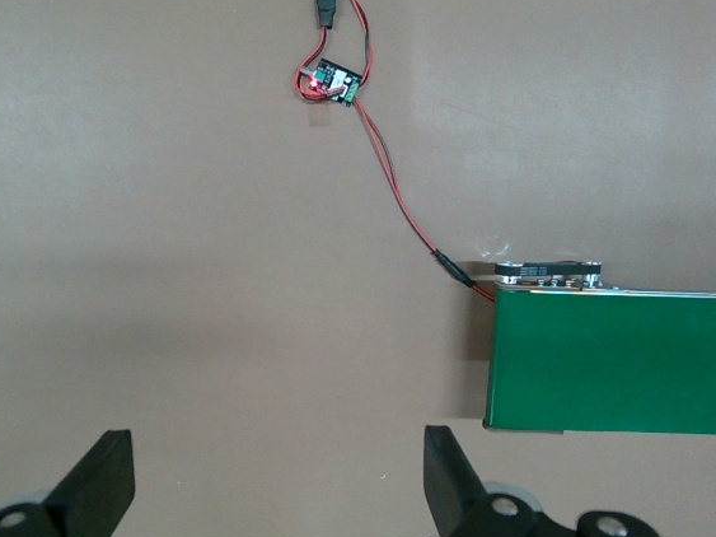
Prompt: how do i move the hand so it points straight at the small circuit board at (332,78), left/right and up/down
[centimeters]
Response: right by 3.0, then up by 21.5

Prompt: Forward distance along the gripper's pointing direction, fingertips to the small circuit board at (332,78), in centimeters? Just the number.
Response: 38.1

